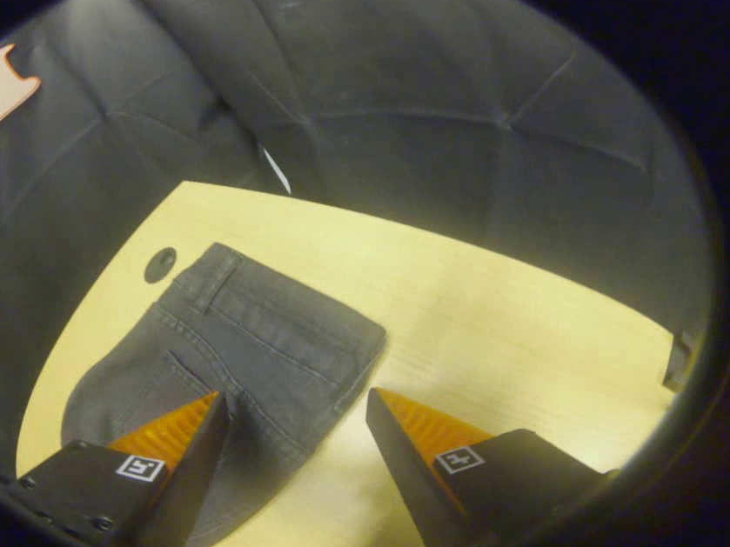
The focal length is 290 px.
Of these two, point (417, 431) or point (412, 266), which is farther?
point (412, 266)

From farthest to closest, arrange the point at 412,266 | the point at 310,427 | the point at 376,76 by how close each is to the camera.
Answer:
the point at 376,76, the point at 412,266, the point at 310,427

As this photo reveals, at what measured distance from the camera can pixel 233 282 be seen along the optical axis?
210mm

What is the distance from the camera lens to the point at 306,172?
0.569 m

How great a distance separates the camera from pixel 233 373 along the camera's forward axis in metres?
0.164

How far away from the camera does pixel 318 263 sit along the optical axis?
0.694ft

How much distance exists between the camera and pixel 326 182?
578 millimetres

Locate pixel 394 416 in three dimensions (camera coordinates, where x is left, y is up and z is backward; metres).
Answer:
(-0.017, -0.072, -0.112)

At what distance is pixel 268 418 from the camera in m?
0.146

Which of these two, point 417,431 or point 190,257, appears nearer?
point 417,431

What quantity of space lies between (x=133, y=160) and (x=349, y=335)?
1.452 feet

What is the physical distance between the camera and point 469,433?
0.092 m

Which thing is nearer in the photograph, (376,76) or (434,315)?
(434,315)

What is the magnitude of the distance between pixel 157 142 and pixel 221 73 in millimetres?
202

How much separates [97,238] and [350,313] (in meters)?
0.416

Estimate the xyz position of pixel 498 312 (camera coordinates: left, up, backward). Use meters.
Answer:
(-0.091, -0.028, -0.169)

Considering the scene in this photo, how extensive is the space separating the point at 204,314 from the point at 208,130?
1.379ft

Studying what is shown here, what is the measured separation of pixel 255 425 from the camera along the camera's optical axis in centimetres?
14.3

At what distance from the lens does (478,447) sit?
7.4 cm

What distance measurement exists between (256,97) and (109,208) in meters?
0.350

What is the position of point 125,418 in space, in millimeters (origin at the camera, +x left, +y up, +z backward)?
(188, -142, -136)

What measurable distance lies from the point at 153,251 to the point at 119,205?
15.9cm

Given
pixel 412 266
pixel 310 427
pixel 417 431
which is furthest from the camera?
pixel 412 266
